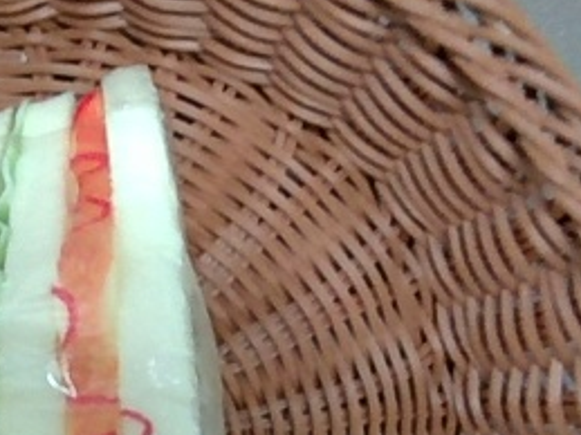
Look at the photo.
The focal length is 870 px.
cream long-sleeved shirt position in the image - Not in frame
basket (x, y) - (422, 200)
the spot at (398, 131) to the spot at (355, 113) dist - 0.01m
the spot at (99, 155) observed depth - 0.16m
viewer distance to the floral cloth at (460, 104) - Not in the image
